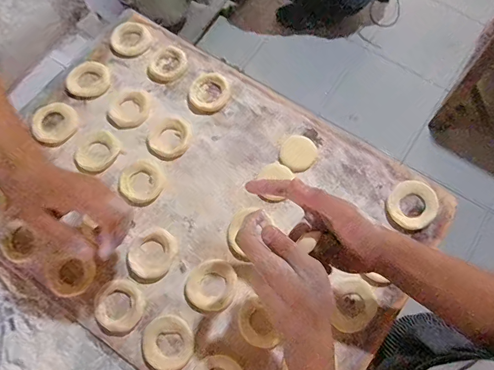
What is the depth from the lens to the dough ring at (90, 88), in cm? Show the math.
Edge pixels: (65, 81), (111, 81)
True span parallel to the image plane ≈ 7.2 cm
Span in pixels = 111 - 65 = 46 px
Focal length ≈ 380 px
Distance from the camera = focal length · true span / span in pixels = 380 · 7.2 / 46 = 59.5 cm
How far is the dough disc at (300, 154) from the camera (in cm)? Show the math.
Edge pixels: (279, 153), (318, 153)
True span parallel to the image plane ≈ 5.7 cm
Span in pixels = 318 - 279 = 39 px
Distance from the camera = focal length · true span / span in pixels = 380 · 5.7 / 39 = 55.5 cm
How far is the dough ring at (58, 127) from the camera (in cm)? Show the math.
Edge pixels: (30, 124), (78, 124)
True span parallel to the image plane ≈ 7.3 cm
Span in pixels = 78 - 30 = 48 px
Distance from the camera = focal length · true span / span in pixels = 380 · 7.3 / 48 = 57.8 cm
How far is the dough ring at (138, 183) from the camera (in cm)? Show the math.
Edge pixels: (141, 159), (141, 206)
True span parallel to the image plane ≈ 6.9 cm
Span in pixels = 206 - 159 = 47 px
Distance from the camera = focal length · true span / span in pixels = 380 · 6.9 / 47 = 55.8 cm
